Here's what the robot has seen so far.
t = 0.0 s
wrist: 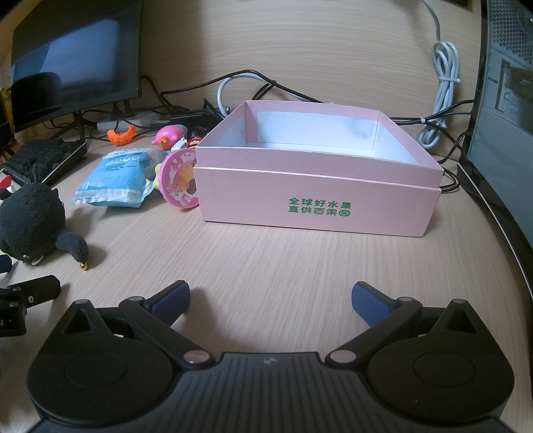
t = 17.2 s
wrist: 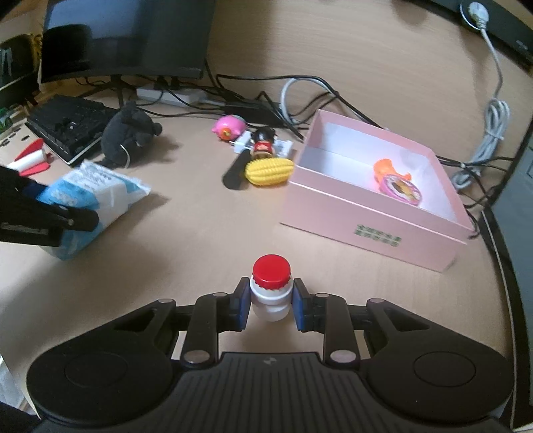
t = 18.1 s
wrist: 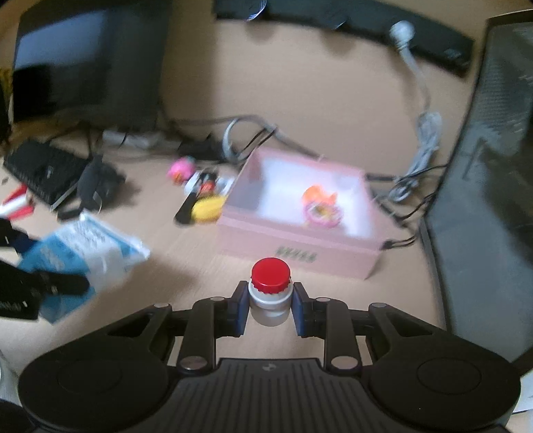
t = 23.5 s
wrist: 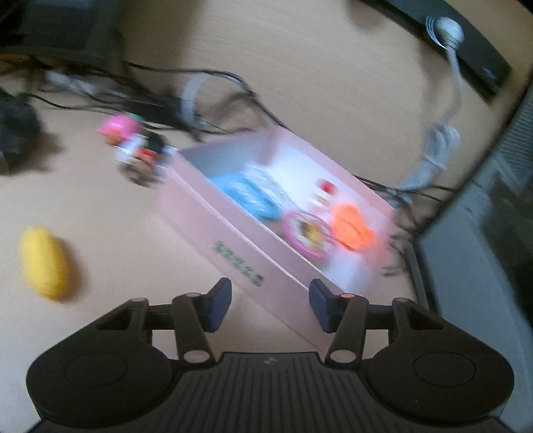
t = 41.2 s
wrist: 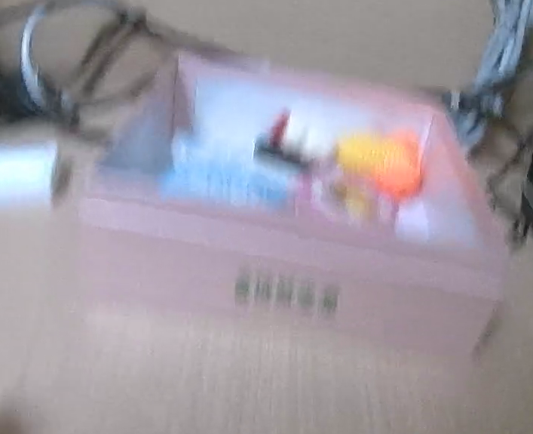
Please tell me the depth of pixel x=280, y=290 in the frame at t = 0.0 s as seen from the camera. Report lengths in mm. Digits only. 158
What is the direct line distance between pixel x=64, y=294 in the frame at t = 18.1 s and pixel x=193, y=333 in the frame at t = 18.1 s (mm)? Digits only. 131
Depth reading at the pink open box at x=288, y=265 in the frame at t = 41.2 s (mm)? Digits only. 255
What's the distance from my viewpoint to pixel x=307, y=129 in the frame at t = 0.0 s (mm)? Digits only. 346
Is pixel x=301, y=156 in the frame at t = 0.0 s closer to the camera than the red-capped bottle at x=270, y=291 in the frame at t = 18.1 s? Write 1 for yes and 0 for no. 0
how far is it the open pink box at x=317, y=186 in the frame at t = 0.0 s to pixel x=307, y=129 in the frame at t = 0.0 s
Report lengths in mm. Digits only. 202
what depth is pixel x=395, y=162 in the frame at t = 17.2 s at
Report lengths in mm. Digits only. 350
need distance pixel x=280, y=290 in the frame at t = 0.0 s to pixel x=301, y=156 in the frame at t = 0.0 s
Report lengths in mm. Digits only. 92
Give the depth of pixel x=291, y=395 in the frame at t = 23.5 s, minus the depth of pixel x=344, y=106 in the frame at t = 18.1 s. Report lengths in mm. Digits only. -395
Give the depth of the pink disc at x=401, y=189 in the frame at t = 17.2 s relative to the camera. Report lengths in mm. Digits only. 259
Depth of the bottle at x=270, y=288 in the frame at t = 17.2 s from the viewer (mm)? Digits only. 115
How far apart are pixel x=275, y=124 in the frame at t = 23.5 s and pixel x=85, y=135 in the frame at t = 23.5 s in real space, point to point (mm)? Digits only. 287
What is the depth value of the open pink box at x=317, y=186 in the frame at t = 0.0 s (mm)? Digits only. 179
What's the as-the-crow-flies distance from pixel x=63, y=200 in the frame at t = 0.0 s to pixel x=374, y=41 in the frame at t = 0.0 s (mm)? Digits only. 528
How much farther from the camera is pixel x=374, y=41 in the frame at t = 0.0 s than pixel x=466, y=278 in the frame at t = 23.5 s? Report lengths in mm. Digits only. 82
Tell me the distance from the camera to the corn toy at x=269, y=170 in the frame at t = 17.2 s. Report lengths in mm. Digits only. 279
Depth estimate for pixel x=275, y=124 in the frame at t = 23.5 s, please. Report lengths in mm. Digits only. 372
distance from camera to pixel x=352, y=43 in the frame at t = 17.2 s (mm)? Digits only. 327
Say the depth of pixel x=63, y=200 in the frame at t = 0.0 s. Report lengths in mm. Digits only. 249
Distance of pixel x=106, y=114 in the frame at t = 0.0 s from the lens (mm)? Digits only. 510
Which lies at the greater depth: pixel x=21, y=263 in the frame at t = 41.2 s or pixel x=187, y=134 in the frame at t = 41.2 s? pixel x=187, y=134 in the frame at t = 41.2 s
